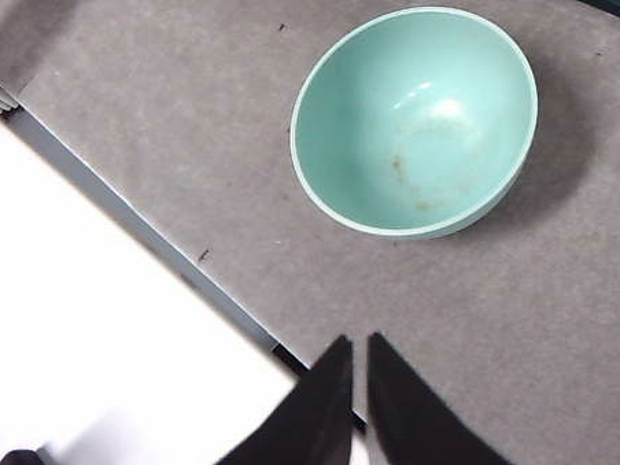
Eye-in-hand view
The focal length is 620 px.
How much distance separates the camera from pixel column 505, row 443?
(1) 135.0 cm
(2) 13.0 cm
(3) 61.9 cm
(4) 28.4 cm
4
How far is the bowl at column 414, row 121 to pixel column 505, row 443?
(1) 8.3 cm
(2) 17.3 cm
2
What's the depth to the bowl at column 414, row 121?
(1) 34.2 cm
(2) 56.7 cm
1
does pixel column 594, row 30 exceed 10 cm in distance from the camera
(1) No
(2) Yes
2
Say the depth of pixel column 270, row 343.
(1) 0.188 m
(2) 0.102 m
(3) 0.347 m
3
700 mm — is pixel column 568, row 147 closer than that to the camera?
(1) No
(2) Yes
2
